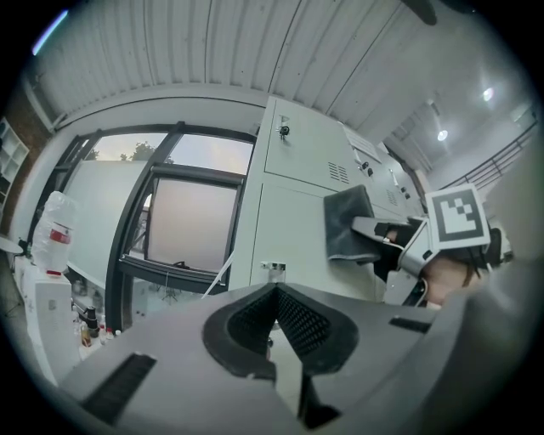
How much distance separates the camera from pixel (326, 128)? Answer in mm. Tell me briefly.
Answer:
424 millimeters from the camera.
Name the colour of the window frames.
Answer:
Black or dark grey.
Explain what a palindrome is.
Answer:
A palindrome is a word or phrase that reads the same forwards and backwards, such as "level".
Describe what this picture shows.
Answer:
A fisheye view shows a gripper's open black jaws in front of pale metal cabinets, with dark-framed windows and a large water bottle to the left and another device with a square black-and-white marker holding a dark flat item to the right.
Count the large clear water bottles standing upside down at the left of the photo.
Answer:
One bottle.
